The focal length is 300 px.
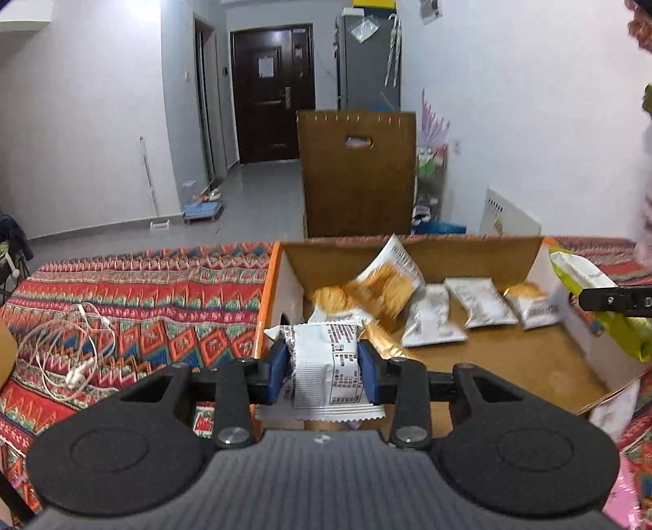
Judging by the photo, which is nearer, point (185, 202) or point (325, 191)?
point (325, 191)

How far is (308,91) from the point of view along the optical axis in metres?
3.88

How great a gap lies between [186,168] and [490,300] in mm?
2853

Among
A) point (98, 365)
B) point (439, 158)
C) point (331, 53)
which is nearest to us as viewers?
point (98, 365)

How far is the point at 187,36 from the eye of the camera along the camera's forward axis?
2091 millimetres

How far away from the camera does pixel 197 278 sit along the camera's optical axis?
377 millimetres

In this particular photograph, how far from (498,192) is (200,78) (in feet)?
10.59

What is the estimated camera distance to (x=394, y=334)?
28.3 cm

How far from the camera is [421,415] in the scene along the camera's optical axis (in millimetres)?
67

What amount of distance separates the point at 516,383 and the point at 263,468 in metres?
0.26

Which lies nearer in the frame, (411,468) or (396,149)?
(411,468)

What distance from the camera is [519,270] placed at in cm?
33.2

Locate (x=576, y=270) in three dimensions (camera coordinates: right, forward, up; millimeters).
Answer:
(218, 196, 1)

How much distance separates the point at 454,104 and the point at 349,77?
1.27m

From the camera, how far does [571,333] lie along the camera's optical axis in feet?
0.83

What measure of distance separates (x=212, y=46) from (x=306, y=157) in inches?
134.42

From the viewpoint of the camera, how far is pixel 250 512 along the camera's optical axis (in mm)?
37

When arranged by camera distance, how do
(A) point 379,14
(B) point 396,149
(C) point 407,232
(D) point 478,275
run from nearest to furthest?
(D) point 478,275
(B) point 396,149
(C) point 407,232
(A) point 379,14

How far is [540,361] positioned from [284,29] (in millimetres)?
4751

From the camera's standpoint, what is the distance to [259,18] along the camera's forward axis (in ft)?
10.35

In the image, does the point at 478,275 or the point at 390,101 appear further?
the point at 390,101

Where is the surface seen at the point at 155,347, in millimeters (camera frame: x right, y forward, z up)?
(-172, 270, -78)

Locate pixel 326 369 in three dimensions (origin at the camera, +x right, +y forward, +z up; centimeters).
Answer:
(0.1, 12.8, -4.3)
